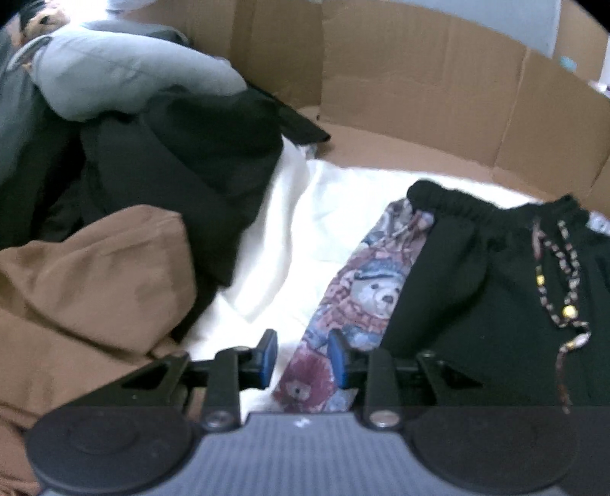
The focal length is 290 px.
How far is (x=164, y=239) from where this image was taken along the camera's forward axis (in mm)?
152

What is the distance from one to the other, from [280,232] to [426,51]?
33.4 centimetres

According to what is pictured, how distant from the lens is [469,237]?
20.9 centimetres

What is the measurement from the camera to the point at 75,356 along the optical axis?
12.0cm

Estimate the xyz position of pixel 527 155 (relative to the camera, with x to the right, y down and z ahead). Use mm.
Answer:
(359, -178, 320)

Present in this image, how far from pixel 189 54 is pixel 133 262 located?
0.204 metres

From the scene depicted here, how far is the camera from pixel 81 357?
0.122 metres

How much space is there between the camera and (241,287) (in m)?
0.193

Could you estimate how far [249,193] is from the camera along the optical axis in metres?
0.206

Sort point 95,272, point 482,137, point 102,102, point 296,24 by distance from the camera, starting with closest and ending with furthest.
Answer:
1. point 95,272
2. point 102,102
3. point 296,24
4. point 482,137

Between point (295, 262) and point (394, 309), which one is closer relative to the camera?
point (394, 309)

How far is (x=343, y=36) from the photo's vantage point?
295mm

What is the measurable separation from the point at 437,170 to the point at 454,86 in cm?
13.7

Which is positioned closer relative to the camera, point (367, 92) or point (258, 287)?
point (258, 287)

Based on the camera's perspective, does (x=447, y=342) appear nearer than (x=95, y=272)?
No

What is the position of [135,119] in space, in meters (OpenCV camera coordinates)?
(-0.137, -0.117, 0.173)

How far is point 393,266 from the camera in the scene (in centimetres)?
18.3

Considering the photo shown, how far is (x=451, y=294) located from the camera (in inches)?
7.26

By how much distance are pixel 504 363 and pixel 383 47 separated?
1.317ft

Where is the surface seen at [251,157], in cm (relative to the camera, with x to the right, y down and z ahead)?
(-4.2, -8.5, 20.8)

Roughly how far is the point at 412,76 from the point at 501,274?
0.304m

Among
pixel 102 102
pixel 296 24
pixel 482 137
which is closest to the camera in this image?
pixel 102 102

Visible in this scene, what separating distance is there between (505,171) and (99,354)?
21.64 inches
